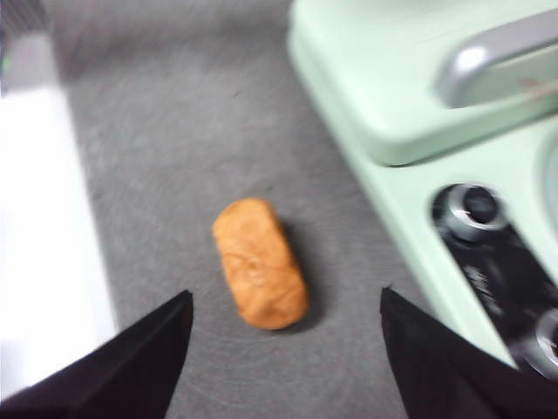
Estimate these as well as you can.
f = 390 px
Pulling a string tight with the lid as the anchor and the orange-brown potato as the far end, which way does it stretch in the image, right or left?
left
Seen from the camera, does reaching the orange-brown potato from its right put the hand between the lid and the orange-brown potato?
yes
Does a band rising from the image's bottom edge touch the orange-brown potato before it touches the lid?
yes
